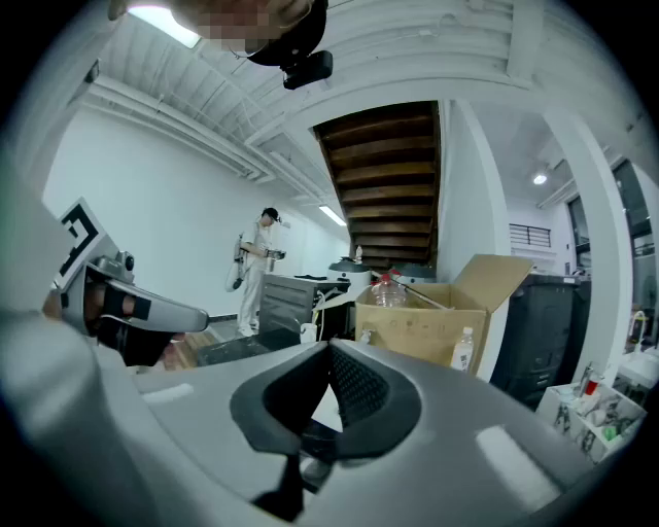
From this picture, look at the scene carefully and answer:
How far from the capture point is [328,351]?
98 mm

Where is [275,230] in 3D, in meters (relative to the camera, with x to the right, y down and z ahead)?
(-1.025, -0.631, 2.835)

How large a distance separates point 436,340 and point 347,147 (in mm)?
1988

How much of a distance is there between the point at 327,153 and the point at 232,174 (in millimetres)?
1500

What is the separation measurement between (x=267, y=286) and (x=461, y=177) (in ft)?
6.271

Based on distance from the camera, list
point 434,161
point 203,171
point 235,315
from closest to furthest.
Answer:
1. point 434,161
2. point 203,171
3. point 235,315

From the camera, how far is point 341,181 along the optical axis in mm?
1868

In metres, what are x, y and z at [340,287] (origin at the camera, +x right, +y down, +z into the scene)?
(0.089, 0.200, 1.257)

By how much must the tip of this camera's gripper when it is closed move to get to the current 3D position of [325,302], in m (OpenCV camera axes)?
(-0.015, 0.195, 0.865)

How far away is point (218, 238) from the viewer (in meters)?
1.941

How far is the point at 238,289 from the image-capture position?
2258 mm

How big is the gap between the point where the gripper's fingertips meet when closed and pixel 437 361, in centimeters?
66.9

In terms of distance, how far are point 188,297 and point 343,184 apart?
8.336ft

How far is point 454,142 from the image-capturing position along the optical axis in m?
1.031

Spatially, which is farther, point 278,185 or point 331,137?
point 278,185

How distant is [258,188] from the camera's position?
241.4 centimetres

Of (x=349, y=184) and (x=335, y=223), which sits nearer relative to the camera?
(x=349, y=184)

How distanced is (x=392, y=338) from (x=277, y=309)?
814 mm

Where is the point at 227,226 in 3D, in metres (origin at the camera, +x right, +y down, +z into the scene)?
(-1.515, -0.538, 2.036)

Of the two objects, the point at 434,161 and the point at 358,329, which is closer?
the point at 358,329

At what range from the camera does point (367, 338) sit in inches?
23.13

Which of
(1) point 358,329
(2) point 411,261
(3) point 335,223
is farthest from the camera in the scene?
(3) point 335,223

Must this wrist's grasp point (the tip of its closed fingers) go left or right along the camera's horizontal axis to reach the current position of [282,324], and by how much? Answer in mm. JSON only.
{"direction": "left", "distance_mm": 327}

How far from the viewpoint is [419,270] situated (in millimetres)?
1485

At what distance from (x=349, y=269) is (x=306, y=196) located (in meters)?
1.927

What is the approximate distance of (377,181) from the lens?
176.7cm

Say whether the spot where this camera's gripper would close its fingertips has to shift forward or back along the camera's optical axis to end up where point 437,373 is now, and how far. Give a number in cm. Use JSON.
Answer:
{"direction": "back", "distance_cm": 5.3}
